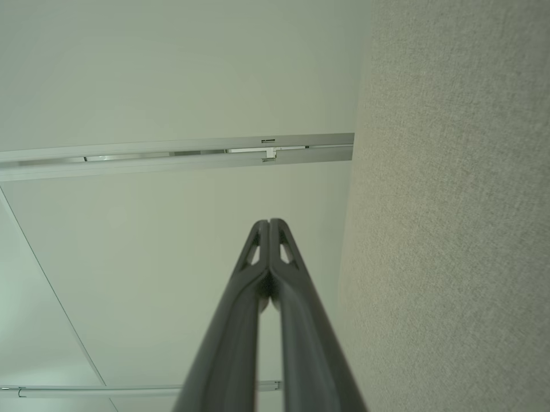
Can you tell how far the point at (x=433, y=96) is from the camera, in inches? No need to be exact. about 8 in
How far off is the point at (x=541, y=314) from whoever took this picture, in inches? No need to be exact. about 5 in
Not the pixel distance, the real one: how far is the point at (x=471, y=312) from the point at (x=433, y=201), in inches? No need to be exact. about 3 in
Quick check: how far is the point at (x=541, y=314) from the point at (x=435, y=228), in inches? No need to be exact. about 3 in
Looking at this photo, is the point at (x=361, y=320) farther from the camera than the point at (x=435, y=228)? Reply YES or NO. YES
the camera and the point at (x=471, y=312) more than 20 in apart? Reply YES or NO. NO
